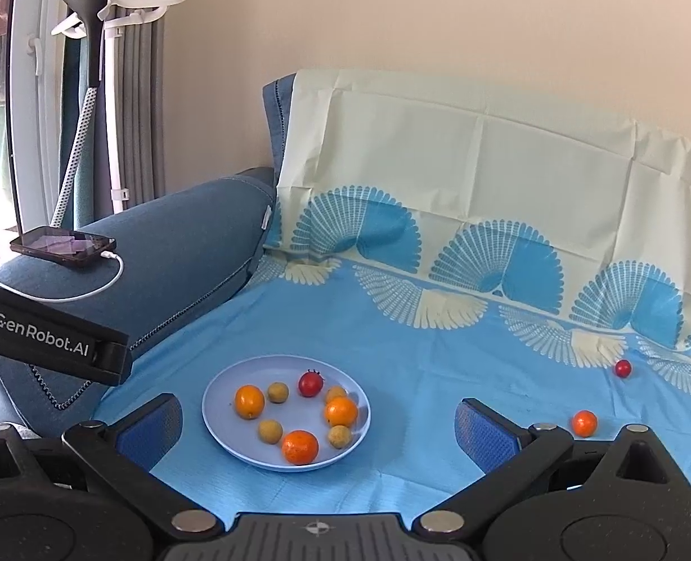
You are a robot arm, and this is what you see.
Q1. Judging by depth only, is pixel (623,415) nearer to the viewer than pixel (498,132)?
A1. yes

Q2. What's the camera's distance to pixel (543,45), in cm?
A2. 72.9 cm

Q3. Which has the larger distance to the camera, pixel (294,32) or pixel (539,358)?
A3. pixel (294,32)

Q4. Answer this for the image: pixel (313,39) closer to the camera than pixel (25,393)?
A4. no

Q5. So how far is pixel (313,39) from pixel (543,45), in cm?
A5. 53.7 cm

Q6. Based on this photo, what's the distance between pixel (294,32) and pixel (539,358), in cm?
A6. 91.2 cm

